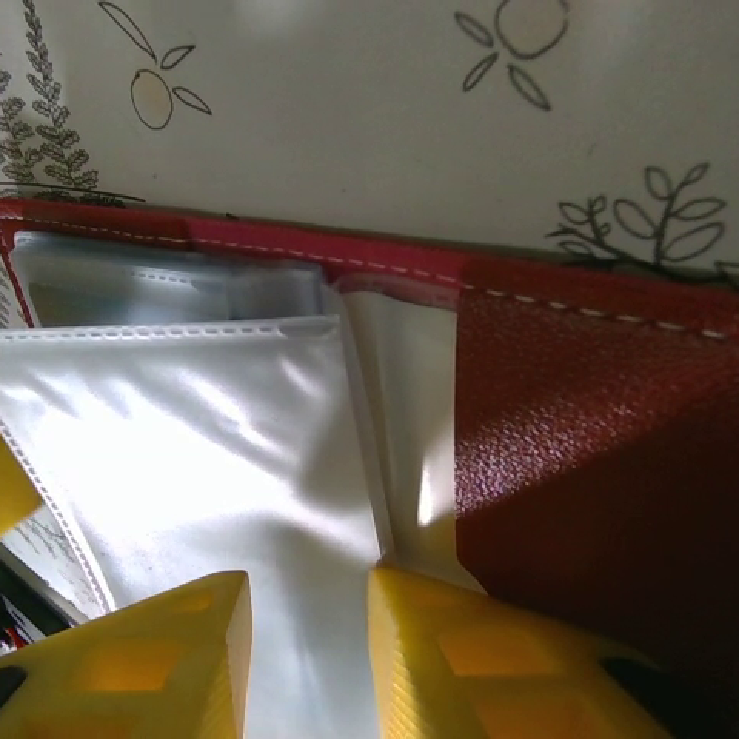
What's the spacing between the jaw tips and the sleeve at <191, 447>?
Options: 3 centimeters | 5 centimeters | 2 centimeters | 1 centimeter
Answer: 3 centimeters
